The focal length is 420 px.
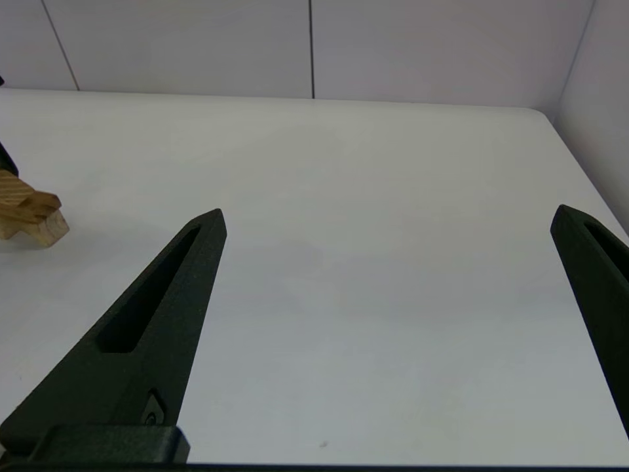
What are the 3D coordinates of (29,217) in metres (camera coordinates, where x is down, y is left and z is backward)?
(-0.016, 0.237, -0.371)

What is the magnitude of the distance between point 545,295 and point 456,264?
0.075m

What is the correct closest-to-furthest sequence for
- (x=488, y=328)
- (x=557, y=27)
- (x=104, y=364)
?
(x=104, y=364)
(x=488, y=328)
(x=557, y=27)

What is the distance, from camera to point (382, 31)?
1.911ft

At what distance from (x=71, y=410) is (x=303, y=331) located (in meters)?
0.250

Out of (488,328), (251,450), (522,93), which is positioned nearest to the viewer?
(251,450)

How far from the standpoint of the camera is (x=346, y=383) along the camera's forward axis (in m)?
0.276

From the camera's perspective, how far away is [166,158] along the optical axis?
20.81 inches

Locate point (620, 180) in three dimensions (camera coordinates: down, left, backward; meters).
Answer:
(-0.063, -0.346, -0.448)

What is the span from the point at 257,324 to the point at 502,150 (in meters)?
0.389

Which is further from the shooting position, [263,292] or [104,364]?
[263,292]

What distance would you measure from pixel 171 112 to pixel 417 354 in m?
0.523

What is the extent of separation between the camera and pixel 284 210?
433 millimetres

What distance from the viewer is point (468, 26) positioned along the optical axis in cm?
56.3

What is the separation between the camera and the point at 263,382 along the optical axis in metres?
0.280

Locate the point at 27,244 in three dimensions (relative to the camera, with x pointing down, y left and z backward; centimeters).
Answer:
(0.8, 25.9, -40.4)

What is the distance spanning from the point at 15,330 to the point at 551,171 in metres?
0.541

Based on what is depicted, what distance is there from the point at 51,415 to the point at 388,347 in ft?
0.829

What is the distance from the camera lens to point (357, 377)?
0.279 meters

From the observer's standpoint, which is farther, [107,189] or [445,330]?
[107,189]

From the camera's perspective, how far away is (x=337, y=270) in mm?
360

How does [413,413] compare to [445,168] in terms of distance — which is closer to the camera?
[413,413]

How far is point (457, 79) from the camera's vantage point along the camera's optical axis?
61.0 cm
